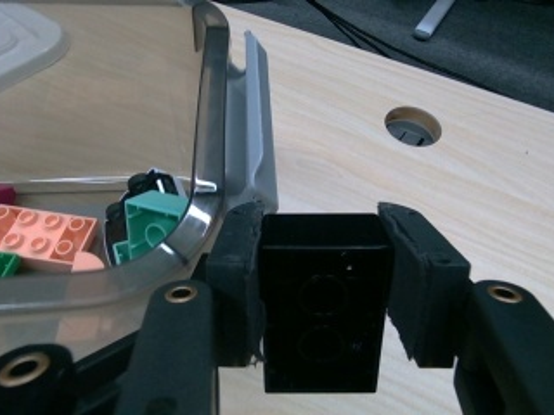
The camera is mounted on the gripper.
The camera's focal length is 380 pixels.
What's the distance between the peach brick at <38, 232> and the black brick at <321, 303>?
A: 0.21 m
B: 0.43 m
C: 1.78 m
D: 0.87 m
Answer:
A
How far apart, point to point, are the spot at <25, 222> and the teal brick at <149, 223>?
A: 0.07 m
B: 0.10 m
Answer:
B
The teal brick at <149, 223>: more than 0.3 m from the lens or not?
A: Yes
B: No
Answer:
B
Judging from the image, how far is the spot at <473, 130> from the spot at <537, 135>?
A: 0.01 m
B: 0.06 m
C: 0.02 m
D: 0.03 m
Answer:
B
